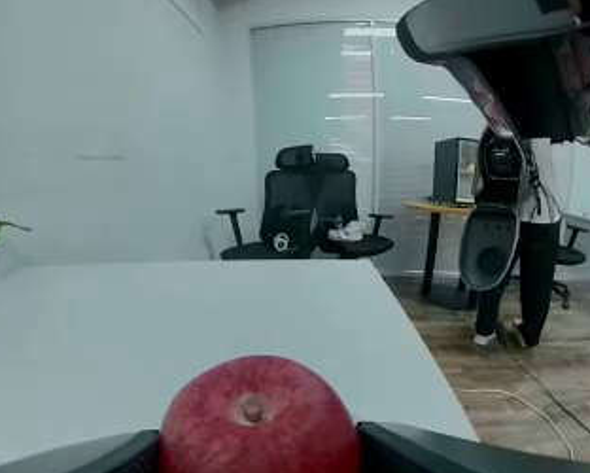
* **further back: the apple at (261, 458) or the point at (104, 252):** point at (104, 252)
